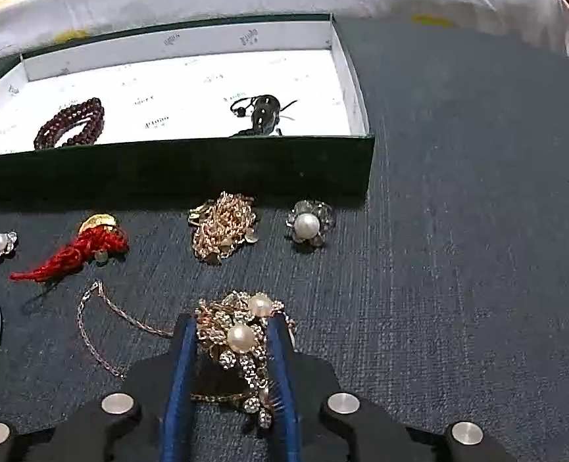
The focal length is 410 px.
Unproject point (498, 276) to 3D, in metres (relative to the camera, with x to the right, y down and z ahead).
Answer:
(0.098, 0.020, 0.166)

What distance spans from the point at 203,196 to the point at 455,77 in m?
0.259

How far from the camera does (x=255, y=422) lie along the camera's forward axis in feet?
0.412

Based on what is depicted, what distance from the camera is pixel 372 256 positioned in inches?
6.95

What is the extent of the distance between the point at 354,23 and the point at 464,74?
191mm

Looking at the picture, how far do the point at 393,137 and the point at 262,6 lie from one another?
0.392 m

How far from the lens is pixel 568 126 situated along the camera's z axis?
267mm

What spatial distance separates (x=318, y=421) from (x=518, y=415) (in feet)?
0.317

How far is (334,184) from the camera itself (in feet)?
0.647

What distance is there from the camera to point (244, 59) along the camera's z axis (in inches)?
13.20

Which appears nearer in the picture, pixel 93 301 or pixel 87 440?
pixel 87 440

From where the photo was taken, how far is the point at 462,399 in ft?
0.418

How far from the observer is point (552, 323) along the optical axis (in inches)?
5.75

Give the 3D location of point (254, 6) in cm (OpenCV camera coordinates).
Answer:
(-3.6, -32.4, 52.2)

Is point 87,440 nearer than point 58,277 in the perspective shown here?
Yes

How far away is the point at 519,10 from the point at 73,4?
72.0 cm

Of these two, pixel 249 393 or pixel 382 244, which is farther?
pixel 382 244

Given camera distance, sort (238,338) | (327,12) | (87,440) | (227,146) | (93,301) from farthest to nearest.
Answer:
(327,12) > (227,146) > (93,301) > (238,338) > (87,440)

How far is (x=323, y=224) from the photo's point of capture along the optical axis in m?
0.183

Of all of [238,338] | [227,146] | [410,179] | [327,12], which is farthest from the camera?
[327,12]

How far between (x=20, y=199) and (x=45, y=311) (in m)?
0.096

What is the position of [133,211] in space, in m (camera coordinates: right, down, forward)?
(-0.079, -0.010, 0.202)

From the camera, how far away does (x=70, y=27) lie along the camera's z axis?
1.804 ft
